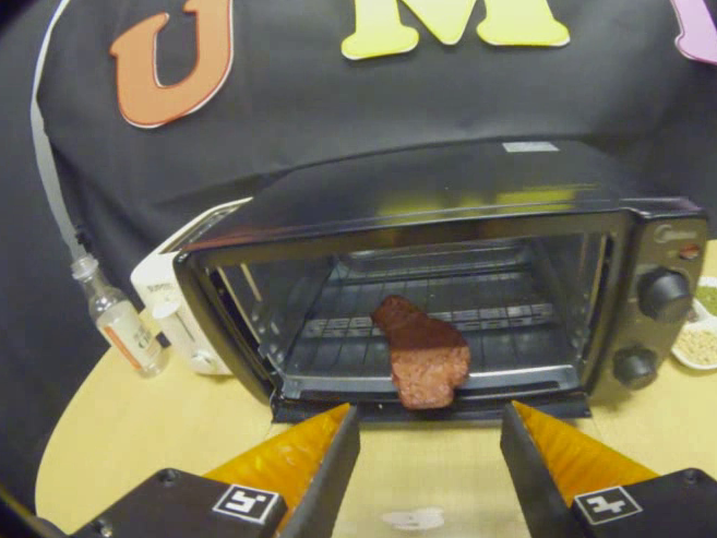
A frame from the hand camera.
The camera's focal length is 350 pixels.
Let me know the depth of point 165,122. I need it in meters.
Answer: 0.520 m
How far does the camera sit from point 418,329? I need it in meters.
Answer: 0.269 m
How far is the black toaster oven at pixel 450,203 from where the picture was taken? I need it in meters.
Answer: 0.183 m
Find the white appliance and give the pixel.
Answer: 177,308
